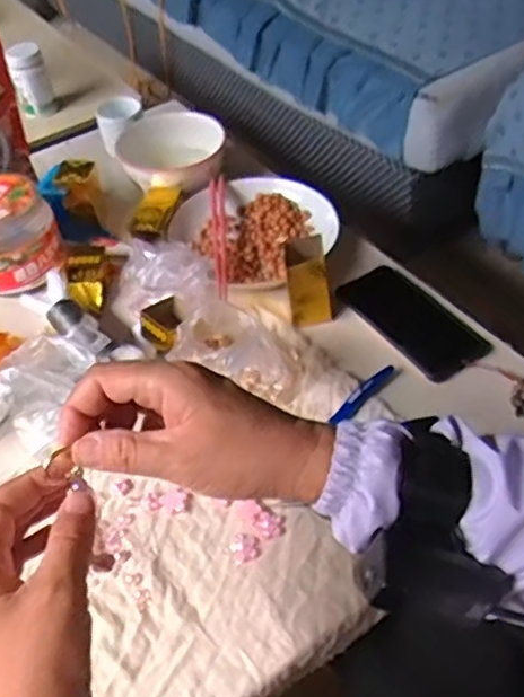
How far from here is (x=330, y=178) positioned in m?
1.491

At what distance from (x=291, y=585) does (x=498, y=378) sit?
29.4 cm

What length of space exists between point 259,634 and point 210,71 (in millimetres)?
1434

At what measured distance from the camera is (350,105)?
130.8 cm

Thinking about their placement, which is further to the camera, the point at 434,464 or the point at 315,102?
the point at 315,102

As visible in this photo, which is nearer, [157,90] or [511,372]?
[511,372]

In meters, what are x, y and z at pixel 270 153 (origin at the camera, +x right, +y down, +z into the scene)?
(0.021, -0.480, 1.695)

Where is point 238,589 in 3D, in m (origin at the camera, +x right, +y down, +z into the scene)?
(-0.018, 0.191, 0.547)

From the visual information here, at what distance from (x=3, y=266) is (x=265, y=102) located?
0.965 m

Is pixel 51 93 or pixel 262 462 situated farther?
pixel 51 93

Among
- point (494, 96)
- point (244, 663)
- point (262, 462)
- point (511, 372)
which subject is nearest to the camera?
point (262, 462)

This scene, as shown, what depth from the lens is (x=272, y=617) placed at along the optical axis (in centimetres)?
53.3

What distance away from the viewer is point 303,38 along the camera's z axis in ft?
4.497

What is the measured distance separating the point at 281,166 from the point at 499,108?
56.9 centimetres

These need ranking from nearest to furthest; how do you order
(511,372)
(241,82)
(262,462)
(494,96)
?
(262,462) < (511,372) < (494,96) < (241,82)

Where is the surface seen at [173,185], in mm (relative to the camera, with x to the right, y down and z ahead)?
(-108, -199, 843)

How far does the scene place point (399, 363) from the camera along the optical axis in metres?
0.703

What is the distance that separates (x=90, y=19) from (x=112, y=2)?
0.158m

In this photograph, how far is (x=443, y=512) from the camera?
354 millimetres

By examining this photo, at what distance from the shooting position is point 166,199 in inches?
33.12

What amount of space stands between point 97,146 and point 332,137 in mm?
574

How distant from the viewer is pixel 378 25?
1291mm

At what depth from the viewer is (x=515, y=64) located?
1.239 meters
